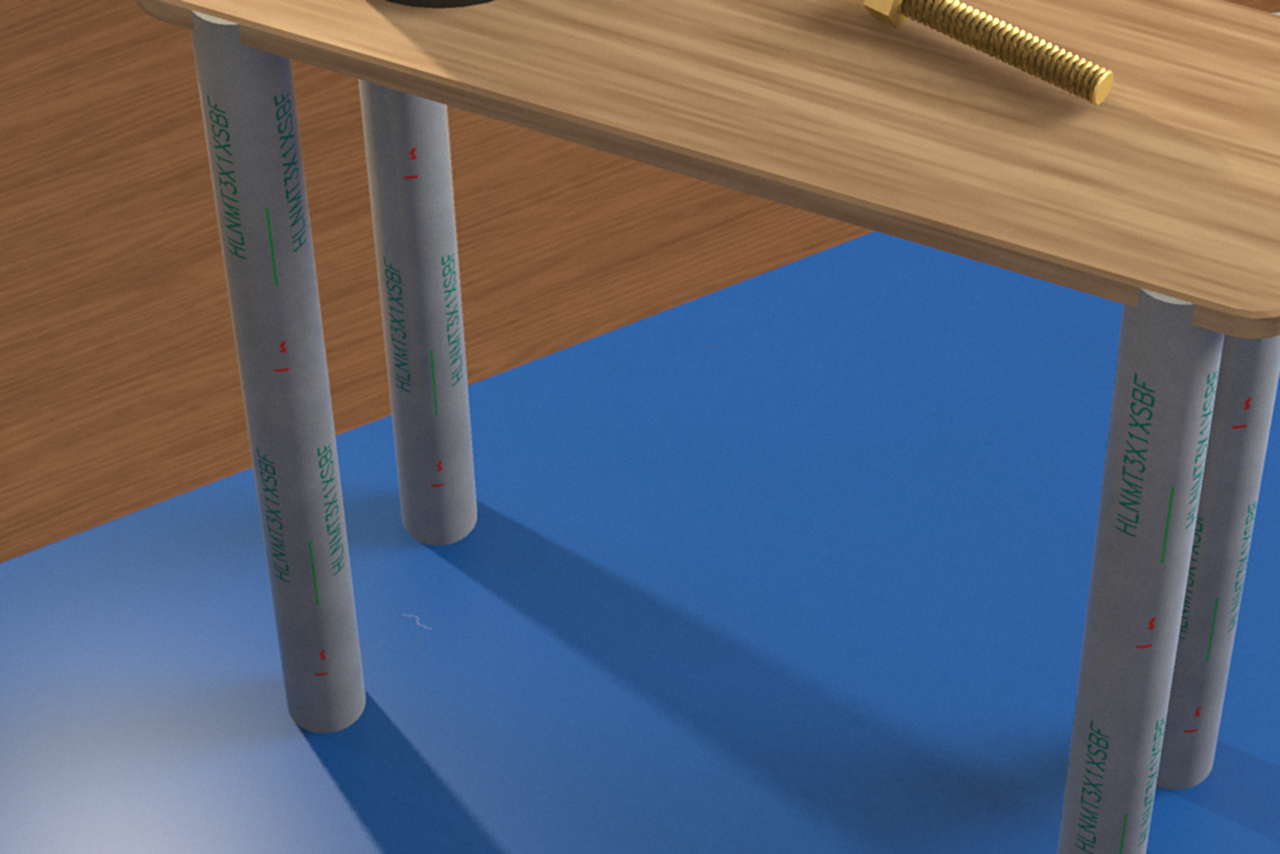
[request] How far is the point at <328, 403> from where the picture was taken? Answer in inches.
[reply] Approximately 35.5 inches.
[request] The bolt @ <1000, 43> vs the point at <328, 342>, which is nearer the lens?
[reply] That's the bolt @ <1000, 43>.
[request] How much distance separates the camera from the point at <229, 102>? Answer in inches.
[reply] The depth is 32.1 inches.
